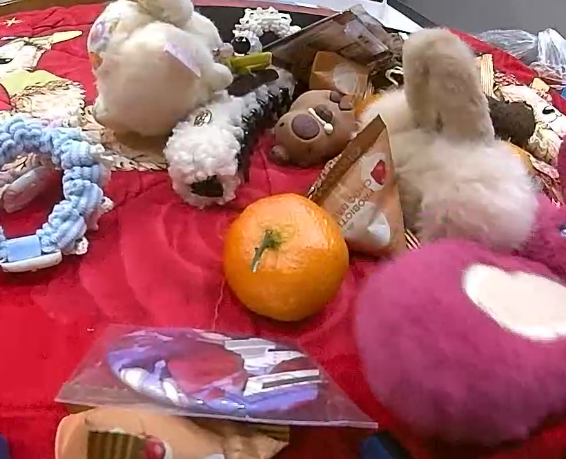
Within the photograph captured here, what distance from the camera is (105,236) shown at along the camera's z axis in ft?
0.48

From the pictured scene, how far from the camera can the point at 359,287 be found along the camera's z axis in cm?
15.4

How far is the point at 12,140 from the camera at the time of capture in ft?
0.42

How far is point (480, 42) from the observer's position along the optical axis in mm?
575

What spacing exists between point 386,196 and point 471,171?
0.115ft

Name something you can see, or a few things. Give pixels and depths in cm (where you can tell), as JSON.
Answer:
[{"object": "clear packet", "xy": [215, 375]}, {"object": "orange", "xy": [286, 258], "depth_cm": 12.2}, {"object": "blue rope ring", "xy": [22, 199]}]

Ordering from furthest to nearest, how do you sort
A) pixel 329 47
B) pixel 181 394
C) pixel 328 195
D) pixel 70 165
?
pixel 329 47, pixel 328 195, pixel 70 165, pixel 181 394

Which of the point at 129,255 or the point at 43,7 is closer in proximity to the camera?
the point at 129,255

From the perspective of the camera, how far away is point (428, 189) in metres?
0.15

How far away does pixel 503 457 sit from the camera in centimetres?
11.1

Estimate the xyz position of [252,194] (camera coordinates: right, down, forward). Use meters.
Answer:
(-0.012, -0.015, 0.180)

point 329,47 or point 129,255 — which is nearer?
point 129,255

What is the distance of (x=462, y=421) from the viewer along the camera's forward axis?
7.6cm

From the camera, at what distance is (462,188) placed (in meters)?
0.14

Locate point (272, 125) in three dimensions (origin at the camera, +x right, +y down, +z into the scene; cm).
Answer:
(-0.4, -5.4, 21.7)

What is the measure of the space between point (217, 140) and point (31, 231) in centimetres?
8.0

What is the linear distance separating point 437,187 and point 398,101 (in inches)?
1.97

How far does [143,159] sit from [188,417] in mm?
142
